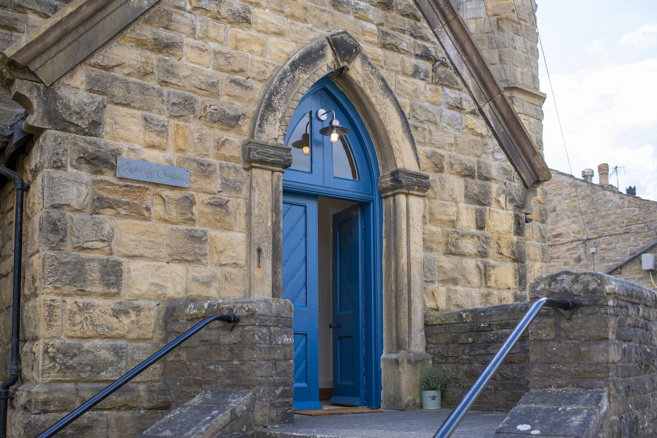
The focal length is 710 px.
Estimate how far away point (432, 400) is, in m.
7.043
